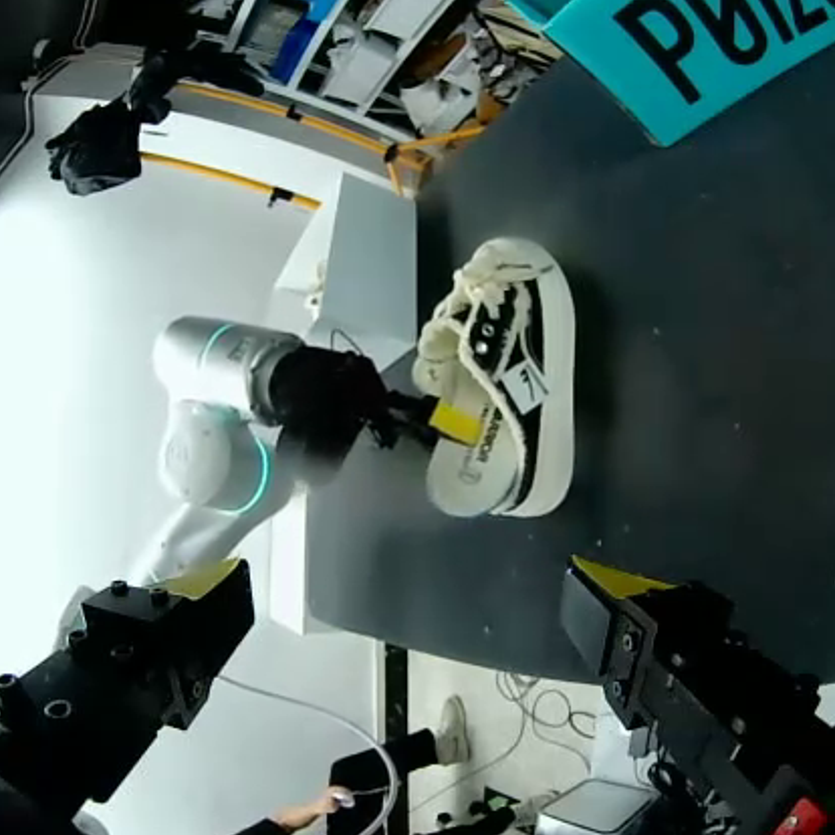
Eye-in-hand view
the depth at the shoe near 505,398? 29.2 centimeters
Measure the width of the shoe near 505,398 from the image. 13.4 centimeters
